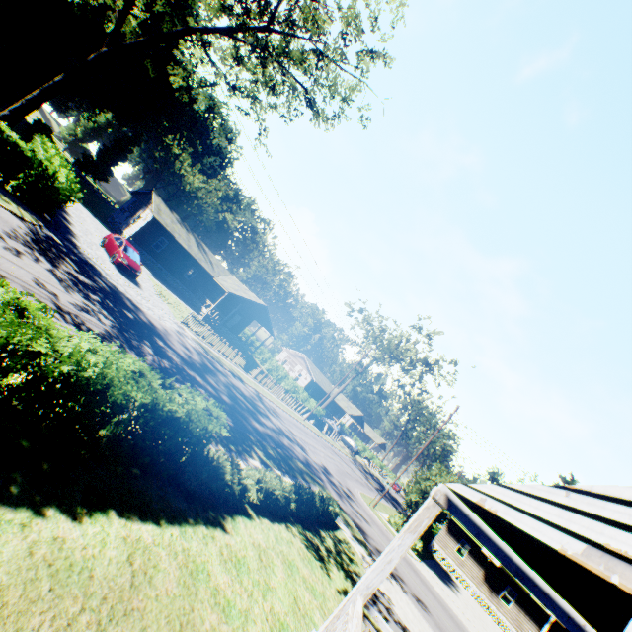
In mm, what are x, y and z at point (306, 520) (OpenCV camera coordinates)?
(-374, 8171, 12602)

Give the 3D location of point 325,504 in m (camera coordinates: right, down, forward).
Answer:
(0.41, 8.15, 13.70)

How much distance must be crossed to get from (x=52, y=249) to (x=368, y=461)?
2429 inches

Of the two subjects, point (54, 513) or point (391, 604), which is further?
point (391, 604)

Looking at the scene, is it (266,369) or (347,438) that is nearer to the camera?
(266,369)

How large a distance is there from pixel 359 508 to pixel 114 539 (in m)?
21.8

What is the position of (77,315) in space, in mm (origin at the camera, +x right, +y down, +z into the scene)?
(-8095, -17, 10727)

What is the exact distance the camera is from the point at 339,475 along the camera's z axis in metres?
27.1

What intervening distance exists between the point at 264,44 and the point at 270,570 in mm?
22599

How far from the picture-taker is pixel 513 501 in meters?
3.36

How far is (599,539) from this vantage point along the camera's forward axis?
6.82 feet

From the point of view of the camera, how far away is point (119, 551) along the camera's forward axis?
198 inches

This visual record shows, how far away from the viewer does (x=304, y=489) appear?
40.8 feet

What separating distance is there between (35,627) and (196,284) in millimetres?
39460

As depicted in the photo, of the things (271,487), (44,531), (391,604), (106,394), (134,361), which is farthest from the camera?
(391,604)

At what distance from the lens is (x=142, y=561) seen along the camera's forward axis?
522 centimetres

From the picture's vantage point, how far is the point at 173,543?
19.9ft

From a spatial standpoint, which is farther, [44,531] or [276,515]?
[276,515]

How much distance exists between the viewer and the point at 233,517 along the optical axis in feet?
27.8

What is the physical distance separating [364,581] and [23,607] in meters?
4.87

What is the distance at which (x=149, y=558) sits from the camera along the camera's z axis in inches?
212

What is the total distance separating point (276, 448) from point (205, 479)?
32.4 feet

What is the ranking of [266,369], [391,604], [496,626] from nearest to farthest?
[391,604]
[496,626]
[266,369]
